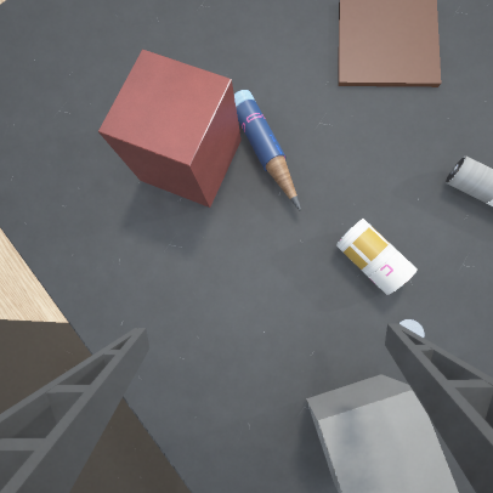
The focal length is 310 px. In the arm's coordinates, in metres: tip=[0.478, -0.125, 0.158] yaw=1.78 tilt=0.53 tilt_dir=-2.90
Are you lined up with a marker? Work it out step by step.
Marker: pixel (264, 142)
Going straight down, the gripper lands at: (268, 334)
Gap right in the picture ~ 0.000 m
Gap up in the picture ~ 0.140 m
Picture right, in the arm's axes = (cos(yaw), sin(yaw)) = (cos(1.78), sin(1.78)) = (-0.208, 0.978)
Picture up, in the arm's axes = (-sin(yaw), cos(yaw)) = (-0.978, -0.208)
Move = gap right * picture right + gap up * picture up = 0.000 * (-0.208, 0.978) + 0.140 * (-0.978, -0.208) = (-0.137, -0.029) m
New position = tip + move = (0.478, -0.125) + (-0.137, -0.029) = (0.341, -0.154) m
Length of the move = sqrt((-0.137)**2 + (-0.029)**2) = 0.140 m
Lined up (within 0.02 m)? 0.140 >= 0.02, so no
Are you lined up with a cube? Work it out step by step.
Cube: pixel (381, 452)
Going straight down, the gripper lands at: (268, 334)
Gap right in the picture ~ 0.058 m
Gap up in the picture ~ -0.059 m
Picture right, in the arm's axes = (cos(yaw), sin(yaw)) = (cos(1.78), sin(1.78)) = (-0.208, 0.978)
Picture up, in the arm's axes = (-sin(yaw), cos(yaw)) = (-0.978, -0.208)
Move = gap right * picture right + gap up * picture up = 0.058 * (-0.208, 0.978) + (-0.059) * (-0.978, -0.208) = (0.046, 0.069) m
New position = tip + move = (0.478, -0.125) + (0.046, 0.069) = (0.524, -0.056) m
Length of the move = sqrt(0.046**2 + 0.069**2) = 0.083 m
Lined up (within 0.02 m)? 0.083 >= 0.02, so no
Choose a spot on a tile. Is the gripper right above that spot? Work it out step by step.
Tile: pixel (389, 43)
Going straight down, the gripper lands at: (268, 334)
Gap right in the picture ~ 0.103 m
Gap up in the picture ~ 0.236 m
Picture right, in the arm's axes = (cos(yaw), sin(yaw)) = (cos(1.78), sin(1.78)) = (-0.208, 0.978)
Picture up, in the arm's axes = (-sin(yaw), cos(yaw)) = (-0.978, -0.208)
Move = gap right * picture right + gap up * picture up = 0.103 * (-0.208, 0.978) + 0.236 * (-0.978, -0.208) = (-0.252, 0.052) m
New position = tip + move = (0.478, -0.125) + (-0.252, 0.052) = (0.226, -0.073) m
Length of the move = sqrt((-0.252)**2 + 0.052**2) = 0.257 m
Lined up (within 0.02 m)? 0.257 >= 0.02, so no
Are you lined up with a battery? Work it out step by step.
Battery: pixel (377, 258)
Going straight down, the gripper lands at: (268, 334)
Gap right in the picture ~ 0.073 m
Gap up in the picture ~ 0.049 m
Picture right, in the arm's axes = (cos(yaw), sin(yaw)) = (cos(1.78), sin(1.78)) = (-0.208, 0.978)
Picture up, in the arm's axes = (-sin(yaw), cos(yaw)) = (-0.978, -0.208)
Move = gap right * picture right + gap up * picture up = 0.073 * (-0.208, 0.978) + 0.049 * (-0.978, -0.208) = (-0.063, 0.061) m
New position = tip + move = (0.478, -0.125) + (-0.063, 0.061) = (0.415, -0.064) m
Length of the move = sqrt((-0.063)**2 + 0.061**2) = 0.088 m
Lined up (within 0.02 m)? 0.088 >= 0.02, so no
